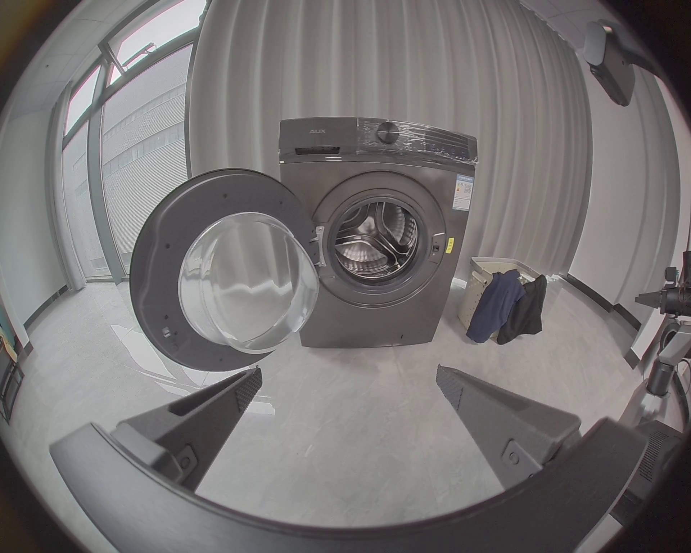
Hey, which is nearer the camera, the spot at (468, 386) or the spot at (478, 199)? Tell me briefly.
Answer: The spot at (468, 386) is nearer.
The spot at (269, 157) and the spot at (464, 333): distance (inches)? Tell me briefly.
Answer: ~53.7 inches
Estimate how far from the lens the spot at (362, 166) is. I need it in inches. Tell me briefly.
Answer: About 18.0 inches from the camera.
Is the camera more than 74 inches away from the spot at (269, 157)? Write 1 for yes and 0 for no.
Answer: 0
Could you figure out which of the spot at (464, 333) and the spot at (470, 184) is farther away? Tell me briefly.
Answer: The spot at (464, 333) is farther.
